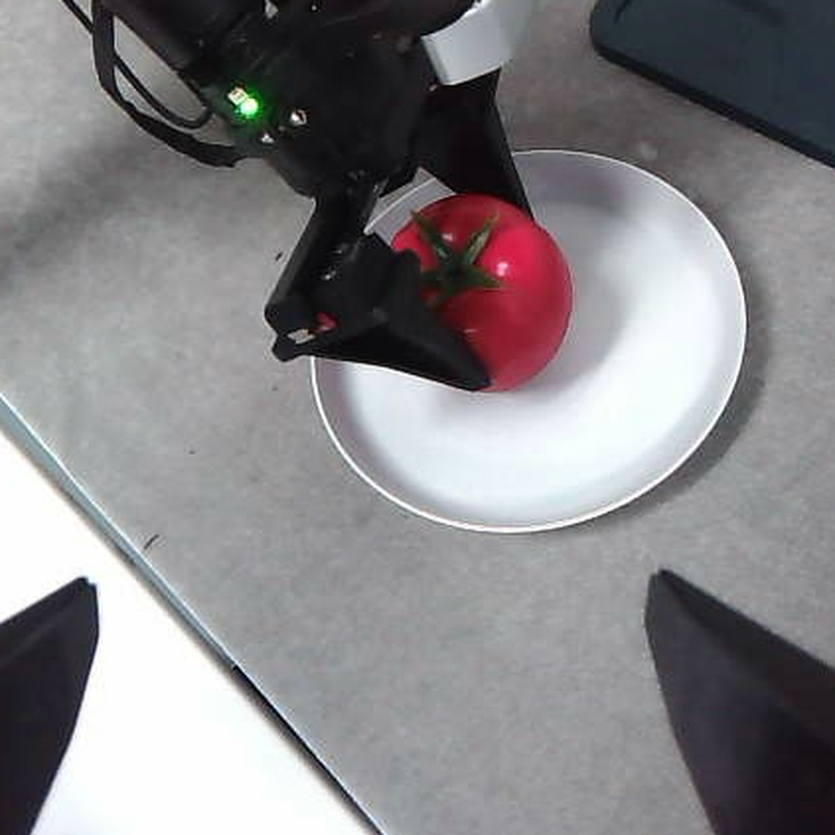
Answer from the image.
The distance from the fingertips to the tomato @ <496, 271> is 9.2 inches.
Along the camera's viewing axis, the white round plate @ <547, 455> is 14.5 inches out.
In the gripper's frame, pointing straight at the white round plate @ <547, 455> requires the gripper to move down.
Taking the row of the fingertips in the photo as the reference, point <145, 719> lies below it.
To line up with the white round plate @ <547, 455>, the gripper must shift right.
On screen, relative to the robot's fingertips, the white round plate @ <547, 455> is higher.
